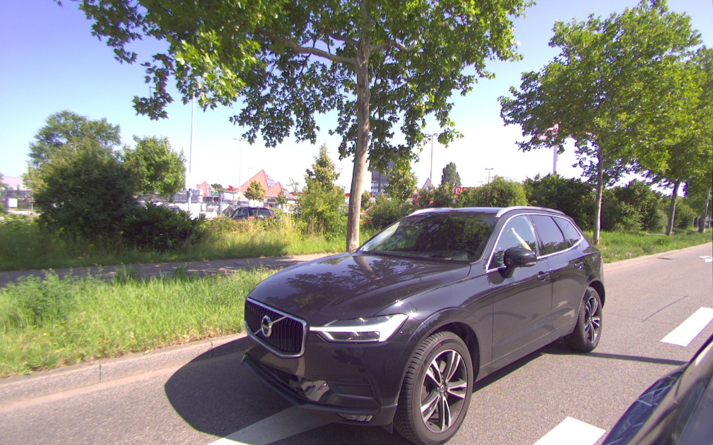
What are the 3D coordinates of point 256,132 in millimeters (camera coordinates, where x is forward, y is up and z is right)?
(9051, 2037, -2343)

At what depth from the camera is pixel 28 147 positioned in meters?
79.9

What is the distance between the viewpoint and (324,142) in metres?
25.9

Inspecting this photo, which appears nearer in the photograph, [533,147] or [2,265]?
[2,265]

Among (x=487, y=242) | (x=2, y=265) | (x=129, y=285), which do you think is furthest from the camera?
(x=2, y=265)

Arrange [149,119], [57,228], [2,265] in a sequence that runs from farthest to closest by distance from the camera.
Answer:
[57,228] > [2,265] > [149,119]

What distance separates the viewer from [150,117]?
5915mm

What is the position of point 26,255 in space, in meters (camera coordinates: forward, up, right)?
(9.49, -0.91, -8.38)

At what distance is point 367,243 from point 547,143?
1790 centimetres

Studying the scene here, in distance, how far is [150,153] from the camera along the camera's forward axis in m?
30.1

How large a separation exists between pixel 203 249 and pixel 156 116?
23.2 feet

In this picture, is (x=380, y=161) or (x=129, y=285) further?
(x=380, y=161)

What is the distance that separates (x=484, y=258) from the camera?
150 inches

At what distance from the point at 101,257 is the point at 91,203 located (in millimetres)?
2067

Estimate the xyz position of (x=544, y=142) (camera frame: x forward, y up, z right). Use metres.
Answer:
(18.85, 3.71, 9.86)

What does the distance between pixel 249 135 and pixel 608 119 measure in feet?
45.4

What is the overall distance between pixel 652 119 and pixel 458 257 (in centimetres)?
1917

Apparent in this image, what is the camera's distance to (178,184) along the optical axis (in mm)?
31229

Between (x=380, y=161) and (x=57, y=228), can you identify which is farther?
(x=57, y=228)

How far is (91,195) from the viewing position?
36.6 ft

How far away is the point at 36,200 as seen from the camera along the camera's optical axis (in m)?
11.2

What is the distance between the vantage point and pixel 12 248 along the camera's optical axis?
31.9 feet

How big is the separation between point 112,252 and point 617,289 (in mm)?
13024
